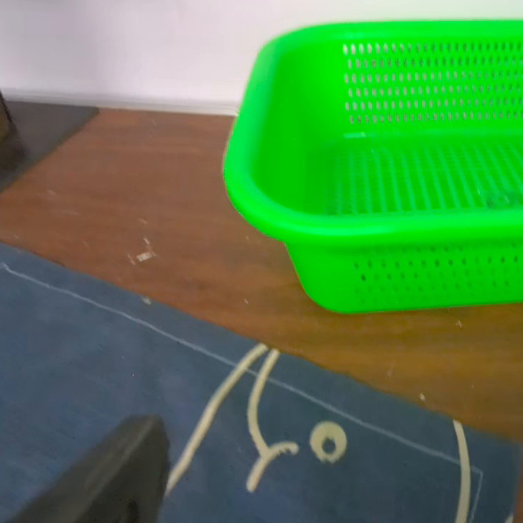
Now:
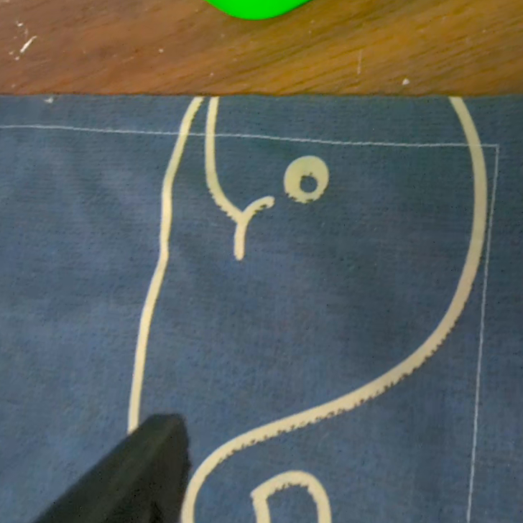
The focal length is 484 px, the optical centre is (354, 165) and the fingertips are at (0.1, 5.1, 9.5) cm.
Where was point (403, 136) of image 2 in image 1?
[412, 437]
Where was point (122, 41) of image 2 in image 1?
[219, 283]
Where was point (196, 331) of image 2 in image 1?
out of view
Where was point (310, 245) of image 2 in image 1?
[316, 499]
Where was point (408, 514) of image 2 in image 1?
out of view
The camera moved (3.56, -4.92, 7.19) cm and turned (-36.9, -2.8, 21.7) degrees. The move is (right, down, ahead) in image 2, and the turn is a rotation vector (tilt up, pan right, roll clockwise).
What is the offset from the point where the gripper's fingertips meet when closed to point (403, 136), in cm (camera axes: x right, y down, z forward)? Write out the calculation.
Match in image 1: (412, 437)
Lens distortion: small, but non-square pixels can throw off triangulation
Depth by eye ≈ 18.9 cm
Right of the camera = (x − centre x) × depth ÷ focal length = (403 − 354) × 18.9 ÷ 484 = 1.9 cm
Down from the camera = (y − centre y) × depth ÷ focal length = (136 − 165) × 18.9 ÷ 484 = -1.1 cm
From the fingertips = (right, down, depth) − fingertips = (1.9, -1.1, 18.9) − (0.1, 5.1, 9.5) = (1.8, -6.2, 9.4) cm
Between the fingers? no
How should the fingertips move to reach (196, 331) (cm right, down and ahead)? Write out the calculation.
Match in image 1: out of view, so can't triangulate
Depth by eye ≈ 18.8 cm
Right of the camera ≈ -6.2 cm
Down from the camera ≈ 6.0 cm
From the fingertips = (right, down, depth) − fingertips = (-6.2, 6.0, 18.8) − (0.1, 5.1, 9.5) = (-6.3, 0.9, 9.3) cm
Between the fingers? no
